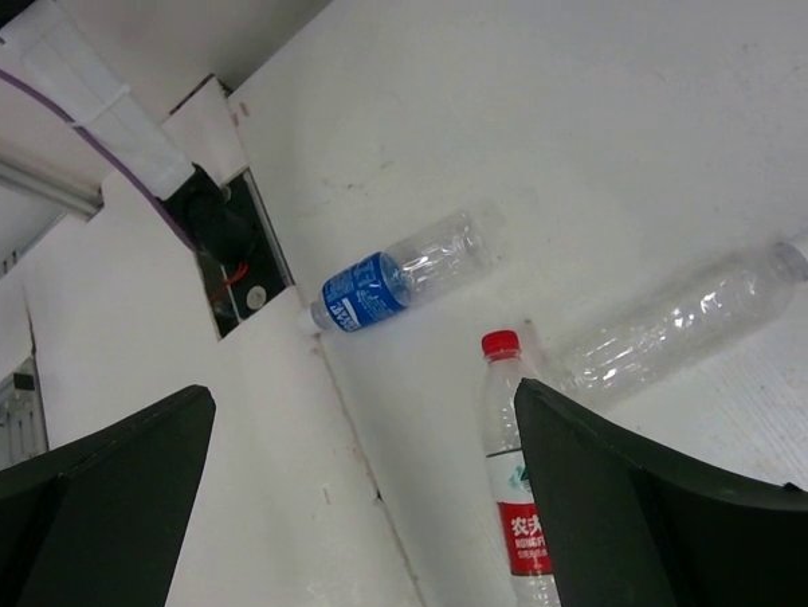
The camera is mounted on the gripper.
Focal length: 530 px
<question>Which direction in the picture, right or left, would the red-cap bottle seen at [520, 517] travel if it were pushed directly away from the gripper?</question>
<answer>Right.</answer>
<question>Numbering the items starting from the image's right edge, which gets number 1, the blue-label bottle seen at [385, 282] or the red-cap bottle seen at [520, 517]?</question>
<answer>The red-cap bottle.</answer>
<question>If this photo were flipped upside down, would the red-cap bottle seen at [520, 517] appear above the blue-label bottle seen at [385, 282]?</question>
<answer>Yes.</answer>
